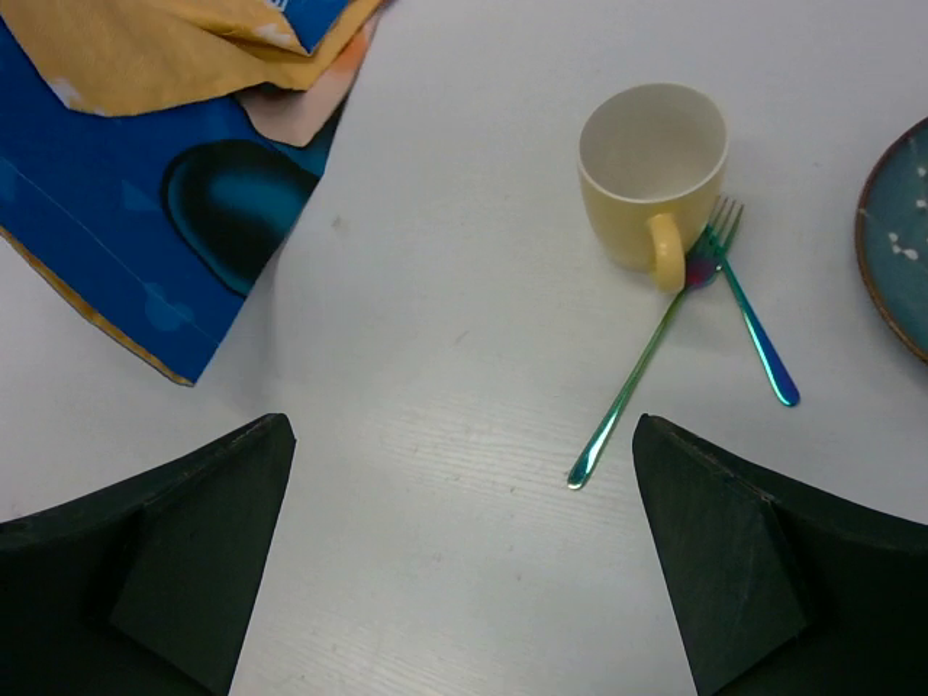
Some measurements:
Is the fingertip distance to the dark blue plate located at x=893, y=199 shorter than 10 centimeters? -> nope
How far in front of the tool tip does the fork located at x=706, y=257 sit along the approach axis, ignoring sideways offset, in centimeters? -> Roughly 20.5 centimeters.
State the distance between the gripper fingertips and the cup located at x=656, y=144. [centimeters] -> 26.4 centimeters.
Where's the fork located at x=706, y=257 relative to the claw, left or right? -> Right, judging by the image.
